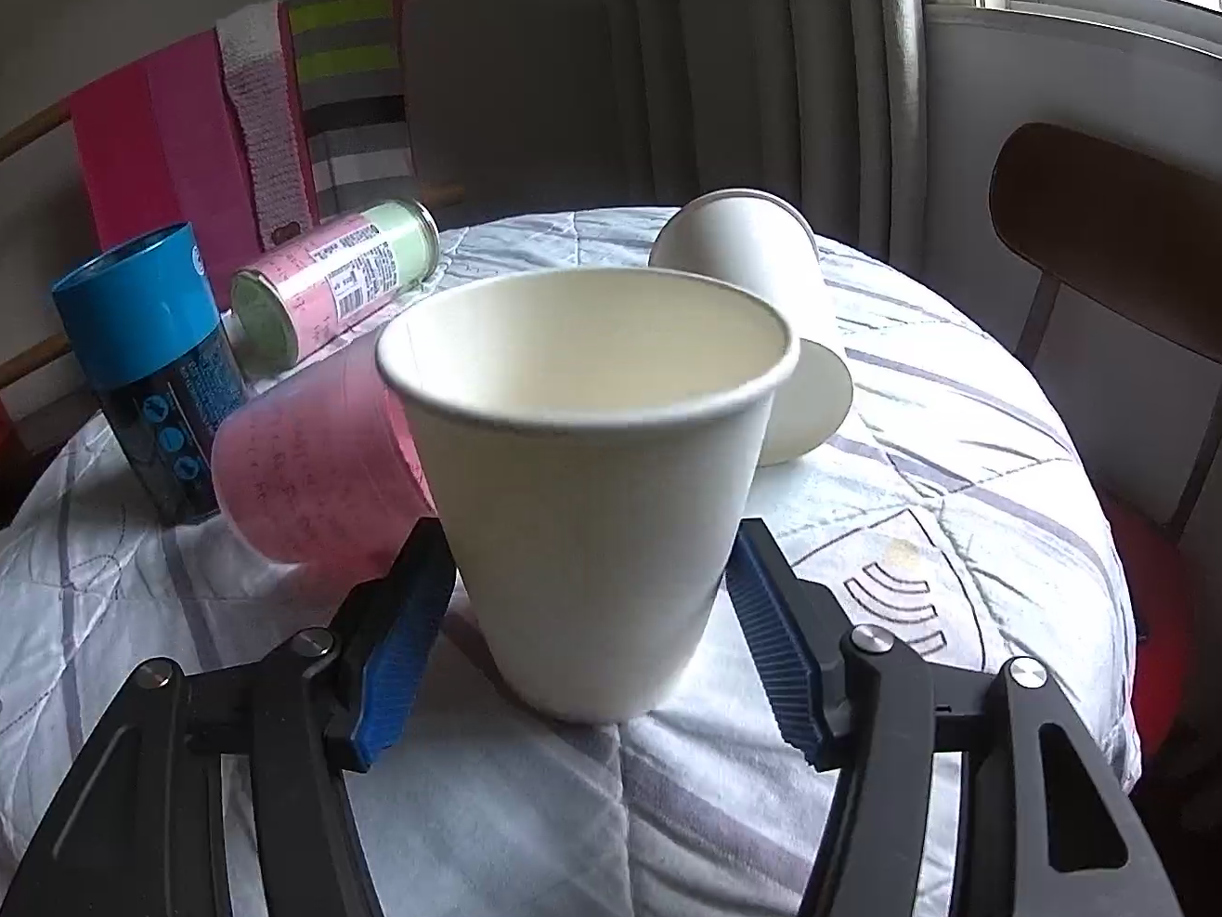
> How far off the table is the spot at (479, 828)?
Around 0.0 cm.
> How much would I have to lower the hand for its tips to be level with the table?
Around 2.3 cm.
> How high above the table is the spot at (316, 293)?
Around 3.5 cm.
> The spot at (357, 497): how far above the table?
Around 3.2 cm.
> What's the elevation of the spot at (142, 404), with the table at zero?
Around 5.3 cm.
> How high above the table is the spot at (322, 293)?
Around 3.4 cm.
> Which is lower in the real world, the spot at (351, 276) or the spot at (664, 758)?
The spot at (664, 758).
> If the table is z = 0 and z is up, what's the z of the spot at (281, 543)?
Around 1.9 cm.
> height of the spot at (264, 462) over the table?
Around 4.2 cm.
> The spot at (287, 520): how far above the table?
Around 2.7 cm.
